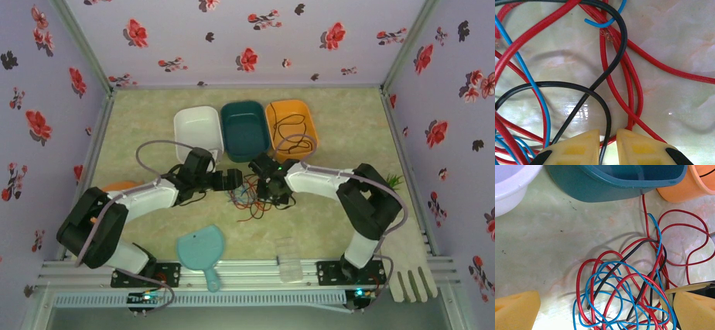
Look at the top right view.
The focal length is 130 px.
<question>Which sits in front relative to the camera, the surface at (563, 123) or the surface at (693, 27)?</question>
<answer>It's the surface at (693, 27).</answer>
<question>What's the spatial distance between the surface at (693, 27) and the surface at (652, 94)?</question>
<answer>1.7 in</answer>
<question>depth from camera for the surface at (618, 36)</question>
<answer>Roughly 3.0 in from the viewpoint.</answer>
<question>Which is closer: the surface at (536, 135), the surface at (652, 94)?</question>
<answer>It looks like the surface at (652, 94) is nearer.</answer>
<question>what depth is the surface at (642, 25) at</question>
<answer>Maybe 2.9 in.</answer>
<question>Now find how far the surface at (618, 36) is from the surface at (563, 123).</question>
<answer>That's roughly 2.8 in.</answer>
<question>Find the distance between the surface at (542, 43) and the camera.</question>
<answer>The depth is 3.4 in.</answer>
